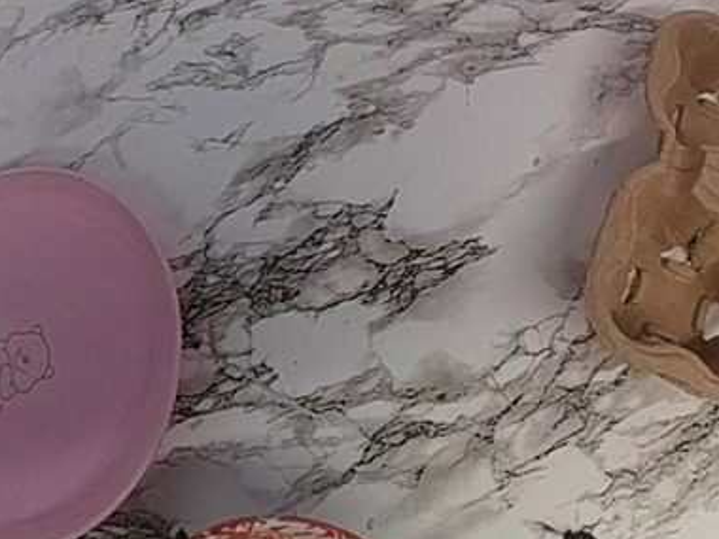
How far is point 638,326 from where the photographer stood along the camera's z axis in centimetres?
29.2

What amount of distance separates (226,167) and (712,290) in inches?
10.39

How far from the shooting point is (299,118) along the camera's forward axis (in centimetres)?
34.2

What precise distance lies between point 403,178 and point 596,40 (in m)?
0.154

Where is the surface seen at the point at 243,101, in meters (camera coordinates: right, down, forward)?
(-0.066, -0.094, 0.348)

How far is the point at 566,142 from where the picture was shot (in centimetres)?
32.9

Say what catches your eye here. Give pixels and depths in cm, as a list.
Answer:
- pink plate (17, 350): 30.1 cm

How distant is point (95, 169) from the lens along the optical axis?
0.339 meters

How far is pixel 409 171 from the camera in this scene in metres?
0.328

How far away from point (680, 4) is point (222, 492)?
1.307 ft

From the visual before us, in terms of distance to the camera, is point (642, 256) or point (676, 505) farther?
point (642, 256)

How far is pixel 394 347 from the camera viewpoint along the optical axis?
298mm

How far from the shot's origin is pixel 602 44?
35.1 centimetres

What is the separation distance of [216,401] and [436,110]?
7.50 inches

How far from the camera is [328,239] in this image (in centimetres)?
31.8

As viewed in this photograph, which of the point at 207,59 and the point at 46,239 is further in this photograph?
the point at 207,59

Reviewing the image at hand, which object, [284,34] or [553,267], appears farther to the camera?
[284,34]

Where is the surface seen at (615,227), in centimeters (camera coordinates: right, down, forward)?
(11.2, -1.8, 26.5)
